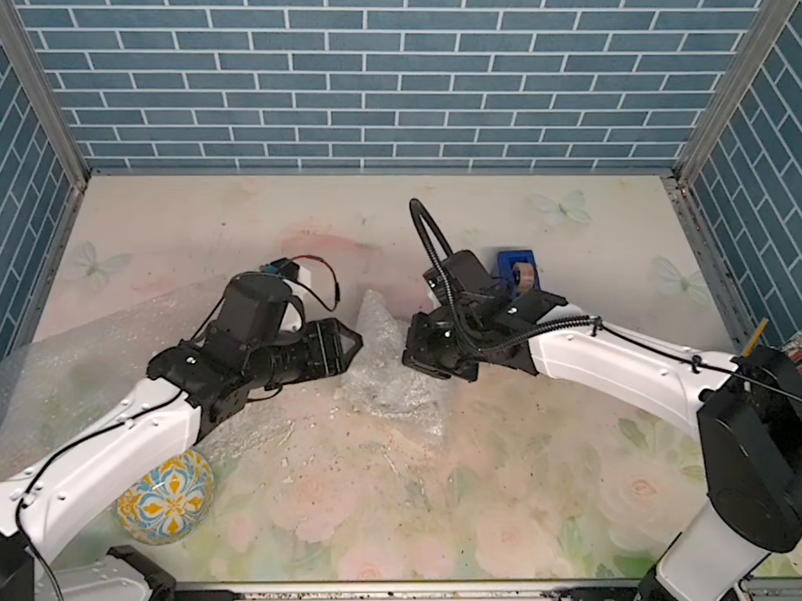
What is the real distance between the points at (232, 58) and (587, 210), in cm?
69.9
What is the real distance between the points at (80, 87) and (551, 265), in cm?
87.9
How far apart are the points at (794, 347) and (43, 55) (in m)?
1.19
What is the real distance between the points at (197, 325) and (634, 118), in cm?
86.1
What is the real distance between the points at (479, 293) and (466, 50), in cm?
51.9
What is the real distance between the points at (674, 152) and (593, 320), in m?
0.81
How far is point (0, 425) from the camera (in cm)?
91.5
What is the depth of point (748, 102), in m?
1.09
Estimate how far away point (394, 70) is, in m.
1.10
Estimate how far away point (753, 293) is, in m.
1.08
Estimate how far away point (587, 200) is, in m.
1.21
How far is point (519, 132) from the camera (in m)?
1.20
